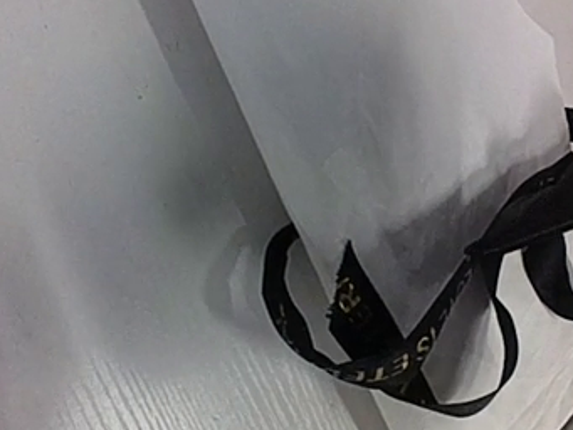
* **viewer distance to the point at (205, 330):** 22.4 centimetres
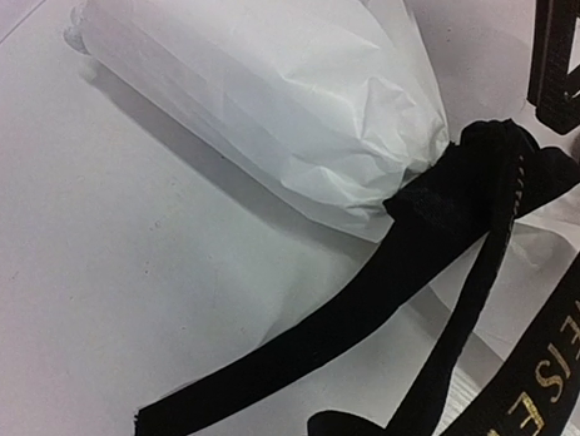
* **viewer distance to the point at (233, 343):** 22.5 centimetres
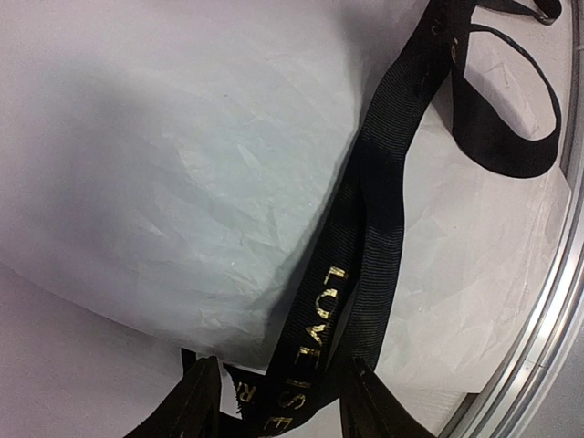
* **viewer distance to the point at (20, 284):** 12.5 centimetres
